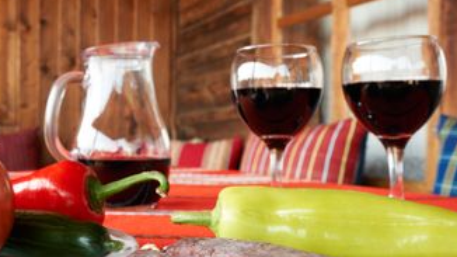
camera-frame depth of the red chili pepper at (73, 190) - 80.3 centimetres
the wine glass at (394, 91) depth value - 89.8 centimetres
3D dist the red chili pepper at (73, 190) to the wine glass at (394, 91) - 31.6 centimetres
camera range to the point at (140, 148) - 98.1 centimetres
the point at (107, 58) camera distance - 97.4 centimetres
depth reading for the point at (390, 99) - 90.1 centimetres
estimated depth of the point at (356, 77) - 90.8 centimetres
